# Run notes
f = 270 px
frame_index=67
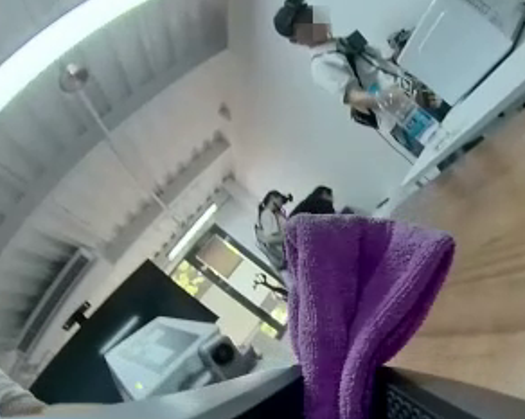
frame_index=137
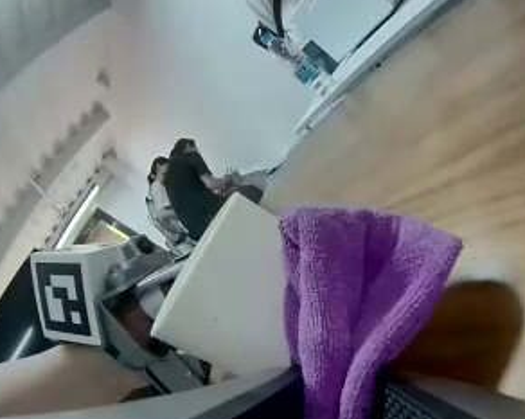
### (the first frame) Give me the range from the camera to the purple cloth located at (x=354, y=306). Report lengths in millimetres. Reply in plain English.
The purple cloth located at (x=354, y=306) is at a depth of 91 millimeters.

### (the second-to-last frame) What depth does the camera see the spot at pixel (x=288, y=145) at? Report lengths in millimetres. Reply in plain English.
The distance between the lens and the spot at pixel (x=288, y=145) is 3383 millimeters.

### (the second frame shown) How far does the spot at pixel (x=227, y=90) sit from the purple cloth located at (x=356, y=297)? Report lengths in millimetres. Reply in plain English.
The distance of the purple cloth located at (x=356, y=297) from the spot at pixel (x=227, y=90) is about 2794 millimeters.

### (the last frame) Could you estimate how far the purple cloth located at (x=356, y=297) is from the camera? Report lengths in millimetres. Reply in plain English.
Relative to the camera, the purple cloth located at (x=356, y=297) sits at a depth of 92 millimeters.

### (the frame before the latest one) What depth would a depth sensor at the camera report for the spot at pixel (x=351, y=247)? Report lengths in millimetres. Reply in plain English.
Along the camera's viewing axis, the spot at pixel (x=351, y=247) is 98 millimeters out.

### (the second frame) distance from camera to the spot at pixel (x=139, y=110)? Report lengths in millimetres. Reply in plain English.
From the look of it, the spot at pixel (x=139, y=110) is 3609 millimeters from the camera.

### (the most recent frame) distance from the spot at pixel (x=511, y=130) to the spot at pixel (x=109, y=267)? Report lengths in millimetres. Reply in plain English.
The straight-line distance between the spot at pixel (x=511, y=130) and the spot at pixel (x=109, y=267) is 299 millimeters.

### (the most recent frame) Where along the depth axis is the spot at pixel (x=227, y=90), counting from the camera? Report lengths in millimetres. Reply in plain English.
Relative to the camera, the spot at pixel (x=227, y=90) sits at a depth of 2604 millimeters.

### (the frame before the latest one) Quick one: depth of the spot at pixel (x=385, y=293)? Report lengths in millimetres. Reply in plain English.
Measured from the camera, the spot at pixel (x=385, y=293) is 87 millimeters away.

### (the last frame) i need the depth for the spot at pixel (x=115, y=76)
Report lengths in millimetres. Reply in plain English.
Along the camera's viewing axis, the spot at pixel (x=115, y=76) is 3292 millimeters out.

